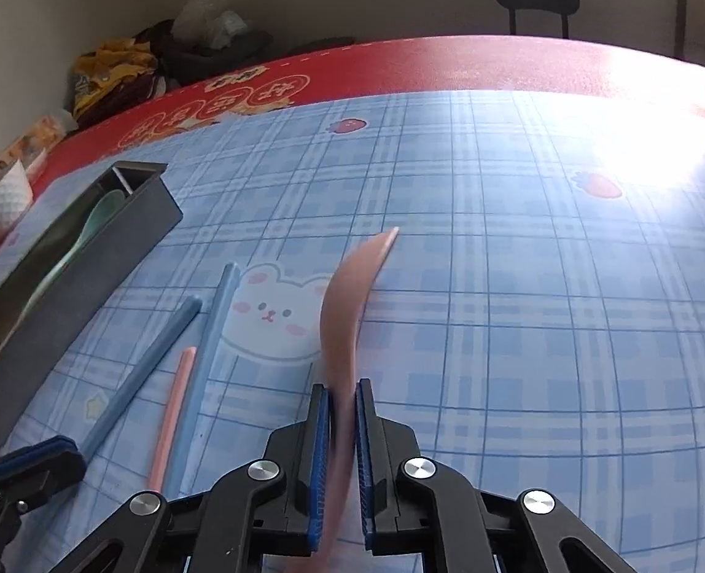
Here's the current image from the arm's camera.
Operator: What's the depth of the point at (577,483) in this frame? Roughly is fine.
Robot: 9 cm.
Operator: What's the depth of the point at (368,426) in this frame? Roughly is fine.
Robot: 9 cm.
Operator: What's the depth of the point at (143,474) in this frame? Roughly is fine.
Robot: 13 cm.
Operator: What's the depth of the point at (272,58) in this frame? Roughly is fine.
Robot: 108 cm.
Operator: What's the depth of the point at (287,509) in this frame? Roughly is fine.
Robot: 7 cm.
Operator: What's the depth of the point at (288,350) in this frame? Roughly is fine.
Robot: 15 cm.
